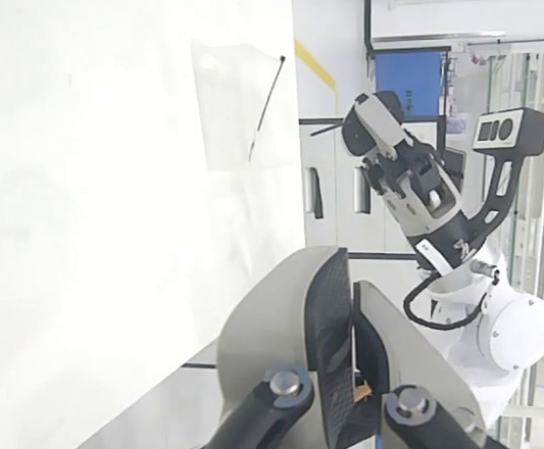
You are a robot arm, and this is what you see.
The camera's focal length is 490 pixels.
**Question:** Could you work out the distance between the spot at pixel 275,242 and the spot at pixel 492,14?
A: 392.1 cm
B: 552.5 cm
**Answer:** A

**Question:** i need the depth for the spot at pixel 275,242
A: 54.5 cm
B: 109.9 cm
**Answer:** A

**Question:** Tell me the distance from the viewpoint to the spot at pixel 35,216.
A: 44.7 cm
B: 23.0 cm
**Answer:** B

